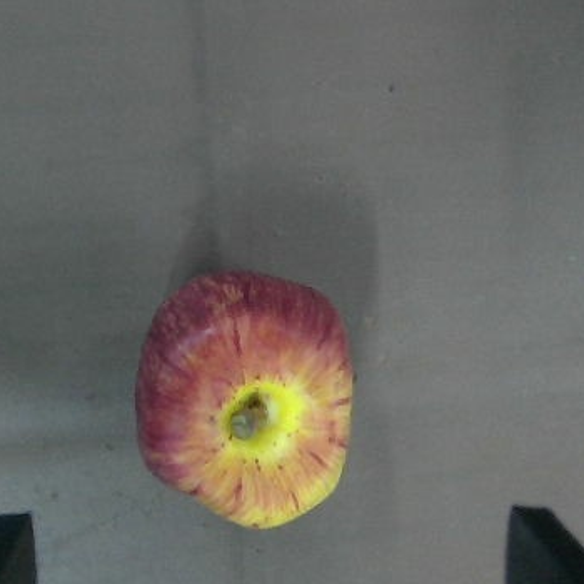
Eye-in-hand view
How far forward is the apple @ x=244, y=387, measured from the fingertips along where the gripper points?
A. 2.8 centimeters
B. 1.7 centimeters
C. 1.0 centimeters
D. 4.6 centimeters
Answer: D
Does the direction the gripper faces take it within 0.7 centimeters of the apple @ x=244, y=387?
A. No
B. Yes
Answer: A
